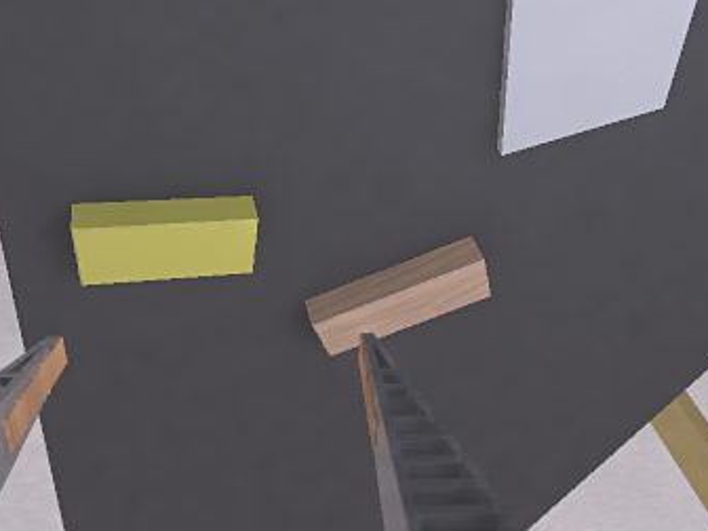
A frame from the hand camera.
[request] Give me the depth of the block @ column 163, row 239.
[reply] 345 mm
[request] Depth reading at the tile @ column 597, row 41?
[reply] 350 mm
[request] farther from camera: the surface at column 599, row 342 or the surface at column 15, row 87?
[reply] the surface at column 599, row 342
[request] How much farther than the surface at column 610, row 51 is the surface at column 411, row 300 from the camera?
[reply] 92 mm
[request] Distance, the tile @ column 597, row 41 to the surface at column 517, row 169?
[reply] 92 mm
